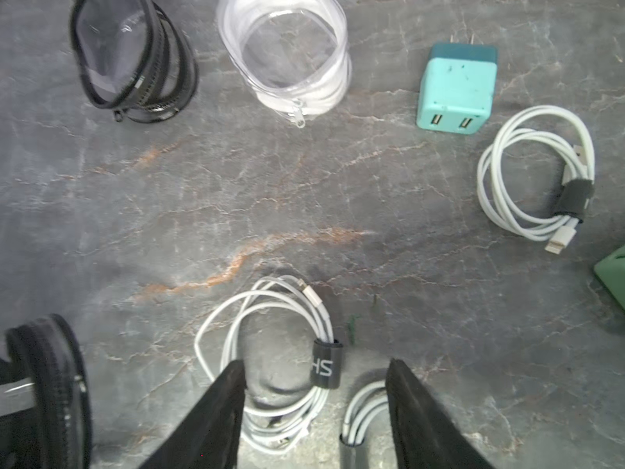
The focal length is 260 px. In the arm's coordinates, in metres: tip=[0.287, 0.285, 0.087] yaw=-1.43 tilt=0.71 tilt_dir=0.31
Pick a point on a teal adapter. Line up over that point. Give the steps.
Teal adapter: at (456, 93)
Going straight down, the gripper lands at: (330, 346)
Offset right in the image ≈ 0.082 m
Offset up in the image ≈ 0.141 m
Image right, in the arm's axes = (cos(yaw), sin(yaw)) = (cos(-1.43), sin(-1.43)) = (0.140, -0.990)
Image up, in the arm's axes = (-sin(yaw), cos(yaw)) = (0.990, 0.140)
Move = offset right × image right + offset up × image up = 0.082 × (0.140, -0.990) + 0.141 × (0.990, 0.140) = (0.151, -0.061) m
Target = tip + move = (0.287, 0.285) + (0.151, -0.061) = (0.438, 0.224) m
Length of the move = √(0.151² + (-0.061)²) = 0.163 m
Lined up already (within 0.02 m)? 0.163 ≥ 0.02, so no
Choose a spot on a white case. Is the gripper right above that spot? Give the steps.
White case: at (286, 52)
Going straight down, the gripper lands at: (330, 346)
Offset right in the image ≈ -0.034 m
Offset up in the image ≈ 0.208 m
Image right, in the arm's axes = (cos(yaw), sin(yaw)) = (cos(-1.43), sin(-1.43)) = (0.140, -0.990)
Image up, in the arm's axes = (-sin(yaw), cos(yaw)) = (0.990, 0.140)
Move = offset right × image right + offset up × image up = -0.034 × (0.140, -0.990) + 0.208 × (0.990, 0.140) = (0.201, 0.063) m
Target = tip + move = (0.287, 0.285) + (0.201, 0.063) = (0.488, 0.348) m
Length of the move = √(0.201² + 0.063²) = 0.211 m
Lined up (within 0.02 m)? 0.211 ≥ 0.02, so no
